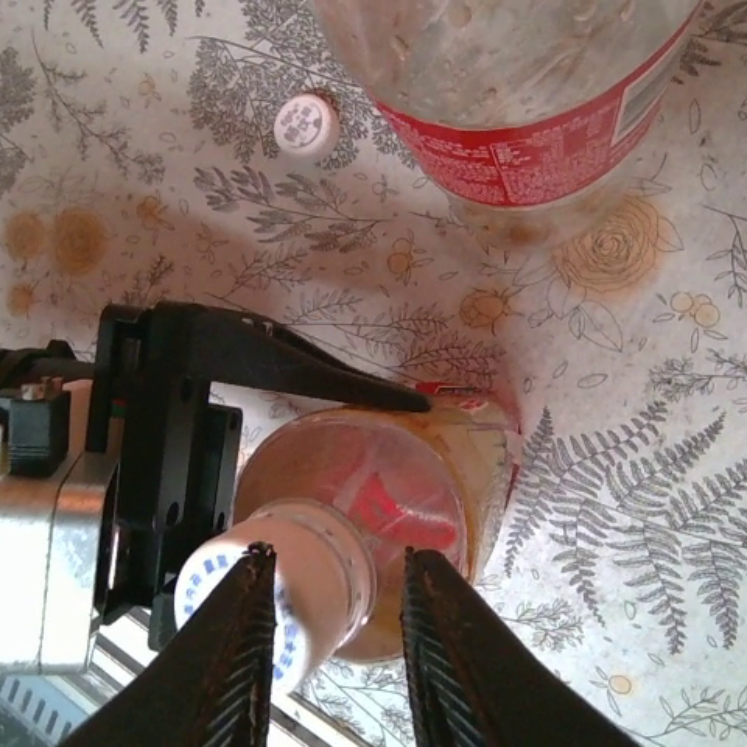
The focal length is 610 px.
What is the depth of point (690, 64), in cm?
23.7
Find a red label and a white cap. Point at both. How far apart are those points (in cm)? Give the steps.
Red label: at (536, 164), depth ≈ 12.6 cm
White cap: at (308, 128), depth ≈ 28.2 cm
Offset in the image plane ≈ 8.9 cm
Depth offset = 28.2 - 12.6 = 15.6 cm
Distance = √(offset in the image plane² + depth offset²) = √(8.9² + 15.6²) = 18.0 cm
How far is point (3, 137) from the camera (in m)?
0.364
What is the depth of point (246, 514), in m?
0.170
